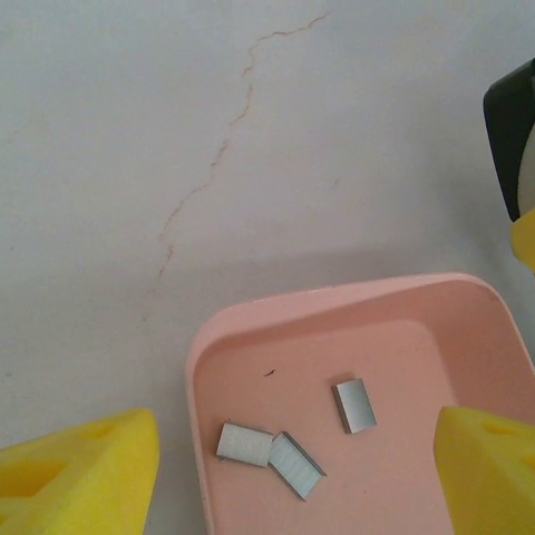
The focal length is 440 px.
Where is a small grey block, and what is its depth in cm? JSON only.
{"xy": [245, 445], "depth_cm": 16.3}
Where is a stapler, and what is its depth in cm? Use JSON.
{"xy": [529, 106], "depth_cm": 17.9}
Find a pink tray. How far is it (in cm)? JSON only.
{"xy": [430, 342], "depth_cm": 20.9}
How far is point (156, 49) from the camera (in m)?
0.23
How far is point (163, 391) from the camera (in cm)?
16.8
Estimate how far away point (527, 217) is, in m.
0.17
